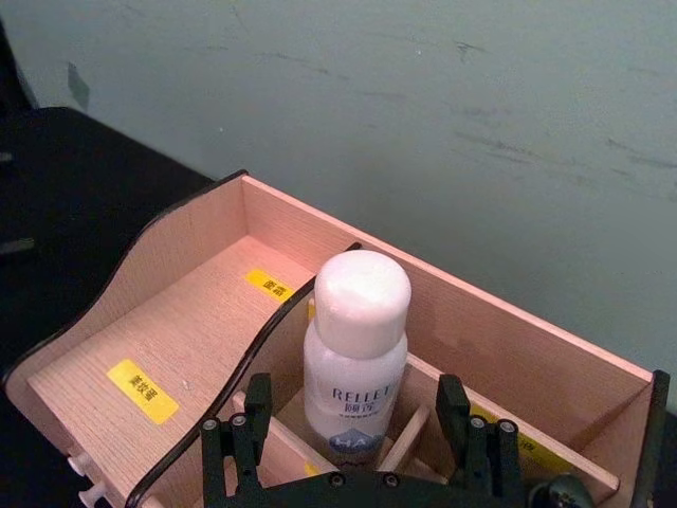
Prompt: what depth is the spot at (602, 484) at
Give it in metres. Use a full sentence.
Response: Relative to the camera, the spot at (602, 484) sits at a depth of 0.163 metres.

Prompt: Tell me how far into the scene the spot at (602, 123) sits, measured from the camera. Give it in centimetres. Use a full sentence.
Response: The range from the camera to the spot at (602, 123) is 25.4 centimetres.

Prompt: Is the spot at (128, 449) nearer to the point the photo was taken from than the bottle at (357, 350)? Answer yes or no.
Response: no

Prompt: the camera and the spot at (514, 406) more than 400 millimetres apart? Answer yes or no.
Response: no

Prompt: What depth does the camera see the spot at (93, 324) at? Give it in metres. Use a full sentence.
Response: Measured from the camera, the spot at (93, 324) is 0.254 metres away.

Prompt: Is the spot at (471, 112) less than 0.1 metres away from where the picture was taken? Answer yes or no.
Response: no

